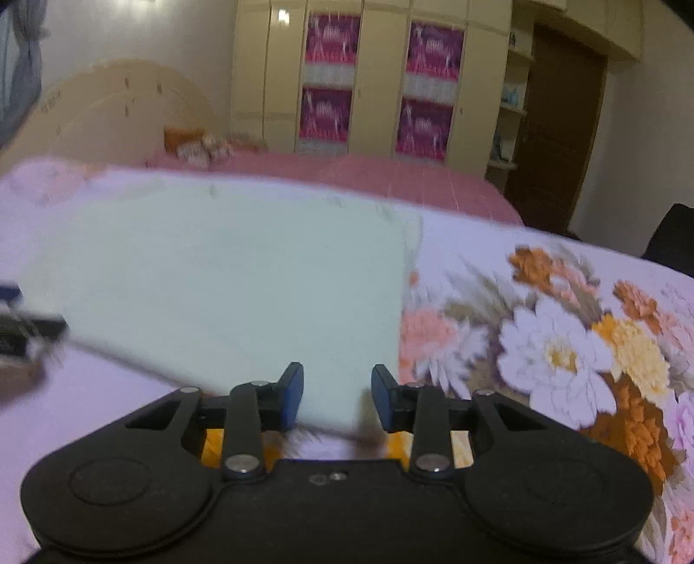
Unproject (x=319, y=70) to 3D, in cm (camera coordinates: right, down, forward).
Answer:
(-18.1, -176.9, 209.4)

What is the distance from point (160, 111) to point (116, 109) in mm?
378

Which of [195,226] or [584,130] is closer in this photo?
[195,226]

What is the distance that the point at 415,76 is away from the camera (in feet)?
6.61

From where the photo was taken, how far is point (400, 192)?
1383mm

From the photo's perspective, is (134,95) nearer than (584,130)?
Yes

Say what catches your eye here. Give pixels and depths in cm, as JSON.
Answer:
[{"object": "bedsheet", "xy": [564, 347], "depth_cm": 23.3}]

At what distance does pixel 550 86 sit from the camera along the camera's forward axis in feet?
6.88

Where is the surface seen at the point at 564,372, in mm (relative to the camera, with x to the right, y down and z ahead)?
(177, 61, 209)

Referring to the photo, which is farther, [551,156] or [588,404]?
[551,156]

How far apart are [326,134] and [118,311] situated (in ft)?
8.36

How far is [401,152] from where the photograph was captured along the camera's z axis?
7.846 ft

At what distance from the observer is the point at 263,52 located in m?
2.04

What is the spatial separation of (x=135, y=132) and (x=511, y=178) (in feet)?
10.21

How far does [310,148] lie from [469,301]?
2.54 meters

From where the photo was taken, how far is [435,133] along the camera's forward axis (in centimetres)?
225.8

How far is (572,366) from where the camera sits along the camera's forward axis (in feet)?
0.70

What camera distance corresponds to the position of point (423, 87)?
2058 mm
